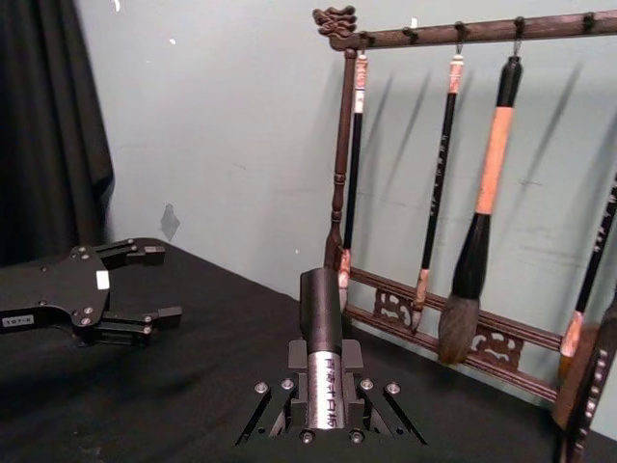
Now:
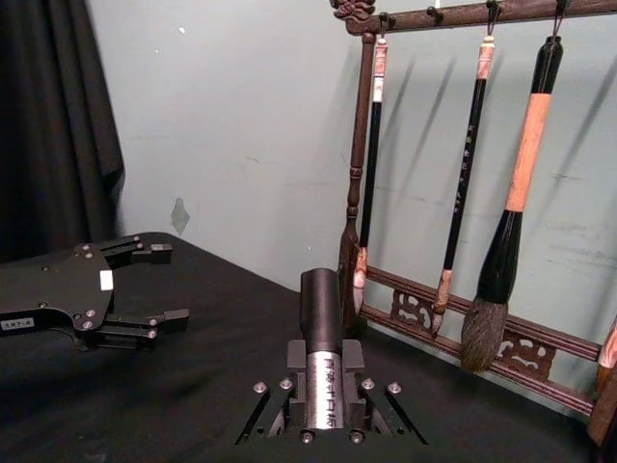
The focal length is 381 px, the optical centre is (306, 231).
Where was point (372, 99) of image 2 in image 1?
[354, 111]
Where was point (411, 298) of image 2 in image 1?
[392, 297]
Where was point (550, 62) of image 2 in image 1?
[512, 79]
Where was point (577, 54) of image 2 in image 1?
[540, 68]
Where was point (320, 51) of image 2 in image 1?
[306, 64]
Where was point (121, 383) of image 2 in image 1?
[115, 381]
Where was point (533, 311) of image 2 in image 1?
[505, 307]
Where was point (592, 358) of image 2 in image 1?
[555, 348]
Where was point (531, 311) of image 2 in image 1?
[503, 307]
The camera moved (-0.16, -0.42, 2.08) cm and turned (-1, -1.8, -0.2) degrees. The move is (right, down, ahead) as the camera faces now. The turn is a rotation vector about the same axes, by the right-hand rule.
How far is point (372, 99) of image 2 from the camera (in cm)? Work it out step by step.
Same point in image 1: (354, 111)
Lens distortion: small
Without the rotation = (354, 111) rotated by (1, 1.8, 0.2) degrees = (367, 103)
Parallax in x = 367 - 372 = -5 px, too small to triangulate
Depth ≈ 32.7 cm
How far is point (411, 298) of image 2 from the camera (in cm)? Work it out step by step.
Same point in image 1: (392, 297)
Lens distortion: small
Without the rotation = (392, 297) rotated by (1, 1.8, 0.2) degrees = (404, 291)
Parallax in x = 404 - 411 = -7 px, too small to triangulate
Depth ≈ 37.2 cm
